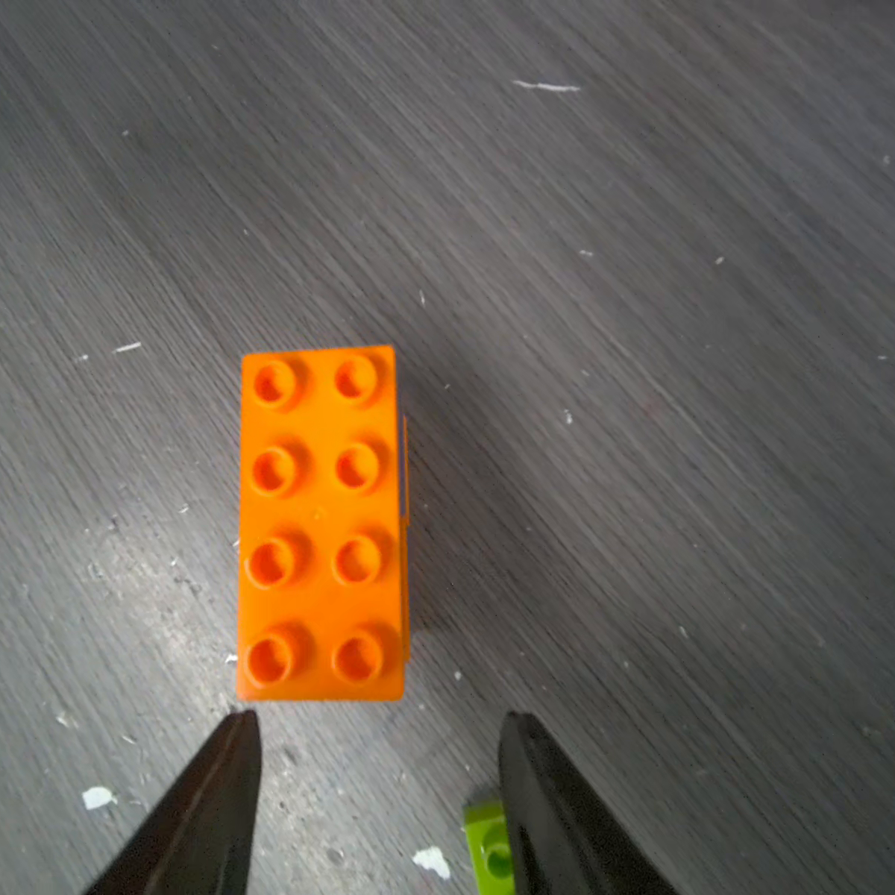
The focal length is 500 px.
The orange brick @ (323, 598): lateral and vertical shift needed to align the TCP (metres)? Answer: I'd say 0.014 metres left and 0.025 metres up.
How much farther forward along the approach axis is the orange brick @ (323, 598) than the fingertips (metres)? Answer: About 0.008 metres.
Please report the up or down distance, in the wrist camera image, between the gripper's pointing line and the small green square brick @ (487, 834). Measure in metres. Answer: Offset is 0.058 metres down.
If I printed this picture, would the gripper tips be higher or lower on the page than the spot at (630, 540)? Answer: In the picture, the gripper tips appear lower than the spot at (630, 540).
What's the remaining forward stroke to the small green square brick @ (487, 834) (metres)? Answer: I'd say 0.015 metres.
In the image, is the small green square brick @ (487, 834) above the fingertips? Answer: No.
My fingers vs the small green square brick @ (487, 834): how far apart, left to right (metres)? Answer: 0.024 metres right, roughly.
